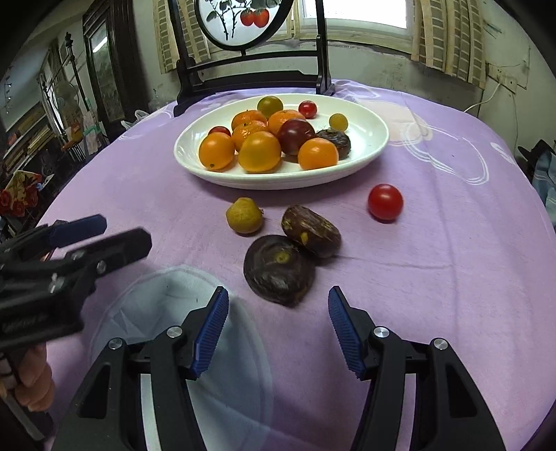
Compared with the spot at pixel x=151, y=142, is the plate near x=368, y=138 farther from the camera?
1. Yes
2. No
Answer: 2.
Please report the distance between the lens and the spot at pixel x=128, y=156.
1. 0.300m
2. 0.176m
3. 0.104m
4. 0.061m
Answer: 1.
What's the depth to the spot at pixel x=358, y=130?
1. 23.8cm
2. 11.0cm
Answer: 1.
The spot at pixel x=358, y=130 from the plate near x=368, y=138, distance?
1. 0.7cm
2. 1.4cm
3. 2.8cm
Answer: 3.
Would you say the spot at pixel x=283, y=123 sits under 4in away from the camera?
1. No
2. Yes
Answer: 1.
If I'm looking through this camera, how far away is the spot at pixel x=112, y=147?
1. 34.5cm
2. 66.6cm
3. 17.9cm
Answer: 1.
